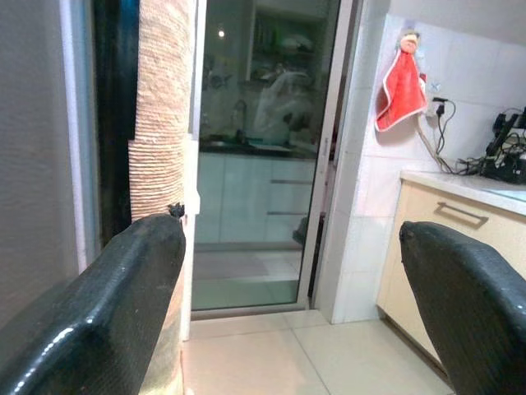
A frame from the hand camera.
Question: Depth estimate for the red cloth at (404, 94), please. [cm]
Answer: 119.8 cm.

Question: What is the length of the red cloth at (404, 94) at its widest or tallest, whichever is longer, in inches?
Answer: 9.7 in.

